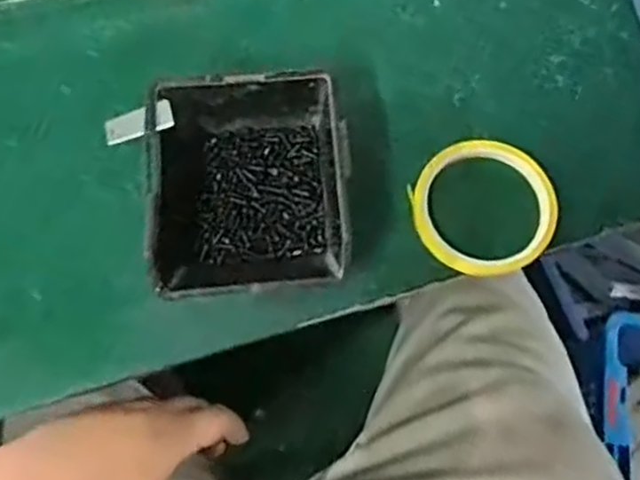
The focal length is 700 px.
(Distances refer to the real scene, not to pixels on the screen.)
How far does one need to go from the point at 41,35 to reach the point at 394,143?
0.27 m

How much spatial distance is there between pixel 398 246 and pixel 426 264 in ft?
0.07

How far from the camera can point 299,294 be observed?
467 mm

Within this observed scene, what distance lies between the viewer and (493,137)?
1.618 feet

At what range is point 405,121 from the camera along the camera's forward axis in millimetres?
498

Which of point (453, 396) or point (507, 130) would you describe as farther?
point (453, 396)

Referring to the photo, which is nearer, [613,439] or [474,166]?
[474,166]

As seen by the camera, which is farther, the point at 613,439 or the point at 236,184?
the point at 613,439

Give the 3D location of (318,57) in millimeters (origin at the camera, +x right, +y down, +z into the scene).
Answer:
(-1, -135, 501)

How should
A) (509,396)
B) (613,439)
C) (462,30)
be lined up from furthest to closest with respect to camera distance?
1. (613,439)
2. (509,396)
3. (462,30)

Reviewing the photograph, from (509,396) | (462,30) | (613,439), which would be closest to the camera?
(462,30)

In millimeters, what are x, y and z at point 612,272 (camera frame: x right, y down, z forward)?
(500, 50, 1201)

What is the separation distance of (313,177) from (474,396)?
269 mm

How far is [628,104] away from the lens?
0.49 meters

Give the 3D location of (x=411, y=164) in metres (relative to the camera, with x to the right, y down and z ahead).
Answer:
(0.066, -0.055, 0.495)

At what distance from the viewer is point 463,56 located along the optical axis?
20.08 inches

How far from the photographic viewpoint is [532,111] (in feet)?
1.63

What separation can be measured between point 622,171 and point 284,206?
23.3 centimetres

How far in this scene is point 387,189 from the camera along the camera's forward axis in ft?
1.61

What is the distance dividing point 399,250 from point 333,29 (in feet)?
0.56

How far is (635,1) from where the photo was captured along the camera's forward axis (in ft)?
1.68

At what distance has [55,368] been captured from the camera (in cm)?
46.1

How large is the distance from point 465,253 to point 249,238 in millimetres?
145
